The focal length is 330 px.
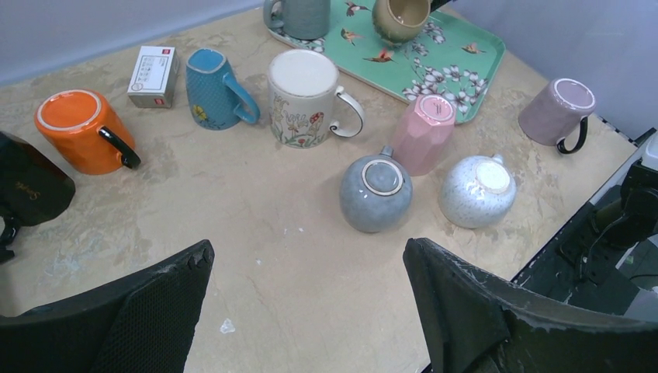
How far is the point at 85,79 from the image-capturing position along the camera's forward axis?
54.9 cm

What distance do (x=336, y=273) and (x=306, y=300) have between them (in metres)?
0.052

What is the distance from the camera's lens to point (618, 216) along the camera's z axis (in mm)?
461

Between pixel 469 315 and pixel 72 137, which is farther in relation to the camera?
pixel 72 137

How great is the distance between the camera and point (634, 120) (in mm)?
658

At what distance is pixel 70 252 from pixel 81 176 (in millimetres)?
112

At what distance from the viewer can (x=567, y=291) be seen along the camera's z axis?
1.509ft

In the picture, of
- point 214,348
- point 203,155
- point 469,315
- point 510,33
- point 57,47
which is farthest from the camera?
point 510,33

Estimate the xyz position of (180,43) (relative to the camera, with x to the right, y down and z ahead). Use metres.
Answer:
(-0.288, -0.274, 0.619)

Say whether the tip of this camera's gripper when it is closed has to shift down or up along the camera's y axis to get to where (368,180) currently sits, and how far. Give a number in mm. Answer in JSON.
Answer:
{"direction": "up", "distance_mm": 36}

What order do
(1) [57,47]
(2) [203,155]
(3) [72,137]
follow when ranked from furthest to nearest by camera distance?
(1) [57,47]
(2) [203,155]
(3) [72,137]

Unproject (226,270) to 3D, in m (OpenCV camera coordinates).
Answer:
(-0.137, 0.102, 0.423)

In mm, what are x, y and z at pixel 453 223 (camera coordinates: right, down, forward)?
(177, 50, 493)

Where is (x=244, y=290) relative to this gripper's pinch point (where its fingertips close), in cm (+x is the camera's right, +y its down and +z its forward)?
(-10.4, 10.0, 26.5)

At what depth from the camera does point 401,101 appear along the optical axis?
23.99 inches

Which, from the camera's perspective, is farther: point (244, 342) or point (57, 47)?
point (57, 47)

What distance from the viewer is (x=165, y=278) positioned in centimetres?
10.7

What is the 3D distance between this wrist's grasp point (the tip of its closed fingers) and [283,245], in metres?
0.311

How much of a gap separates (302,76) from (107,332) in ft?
1.391

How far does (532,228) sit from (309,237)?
0.345 metres

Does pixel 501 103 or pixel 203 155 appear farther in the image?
pixel 501 103

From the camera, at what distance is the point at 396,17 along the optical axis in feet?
1.899

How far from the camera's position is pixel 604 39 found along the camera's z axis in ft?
2.057

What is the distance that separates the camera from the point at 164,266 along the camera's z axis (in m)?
0.109

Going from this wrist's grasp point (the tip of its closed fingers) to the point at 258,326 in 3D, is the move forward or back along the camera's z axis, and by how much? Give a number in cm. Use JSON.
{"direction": "forward", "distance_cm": 24.7}

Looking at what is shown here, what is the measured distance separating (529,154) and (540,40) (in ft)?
1.004

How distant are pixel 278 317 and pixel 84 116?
0.347 m
